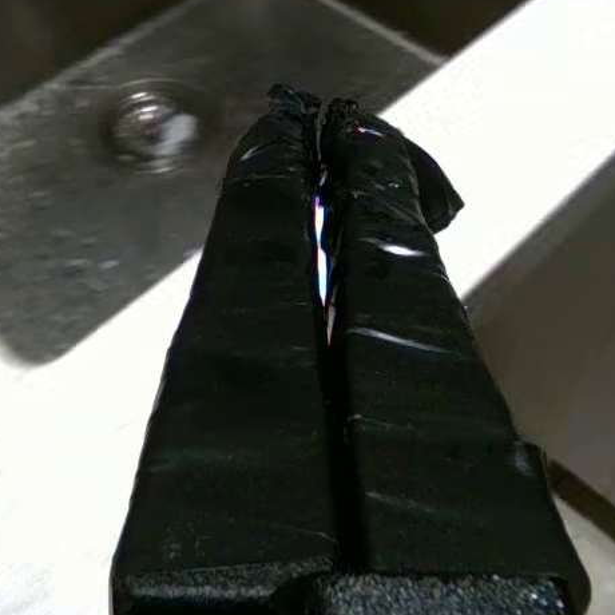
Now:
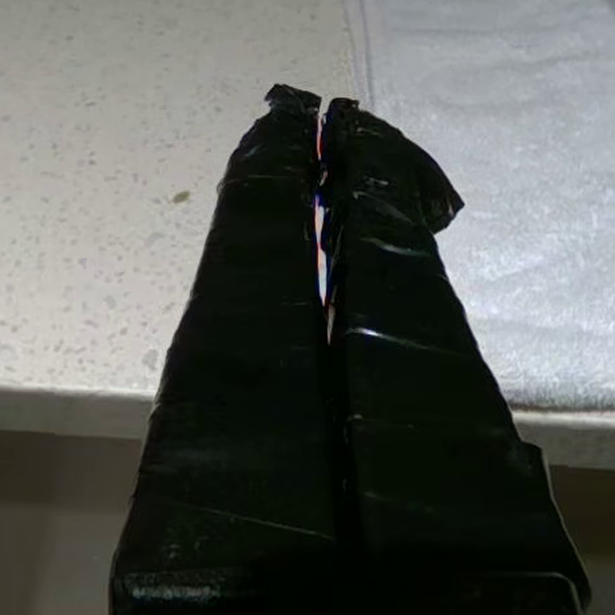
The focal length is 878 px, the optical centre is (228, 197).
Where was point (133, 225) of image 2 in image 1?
hidden
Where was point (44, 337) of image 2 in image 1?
hidden
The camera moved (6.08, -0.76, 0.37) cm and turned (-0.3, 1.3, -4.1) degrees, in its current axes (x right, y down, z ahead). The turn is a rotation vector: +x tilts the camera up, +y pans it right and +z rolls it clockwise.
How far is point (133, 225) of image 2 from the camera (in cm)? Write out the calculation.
In image 1: hidden, so can't triangulate
Estimated depth: about 39.4 cm
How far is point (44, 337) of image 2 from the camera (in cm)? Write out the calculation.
In image 1: hidden, so can't triangulate
Estimated depth: about 35.8 cm
